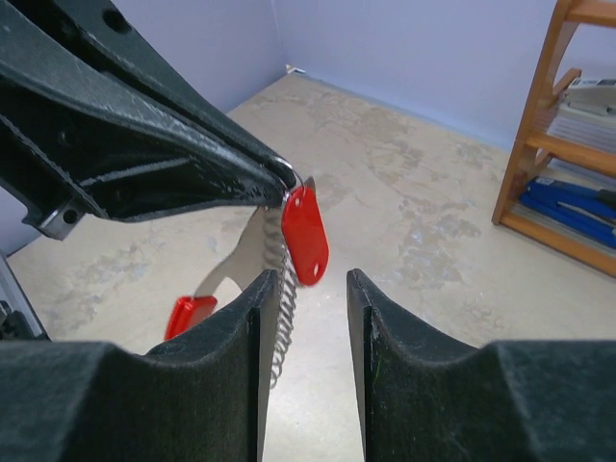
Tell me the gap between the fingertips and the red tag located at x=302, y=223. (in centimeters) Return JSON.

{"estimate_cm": 2.1}

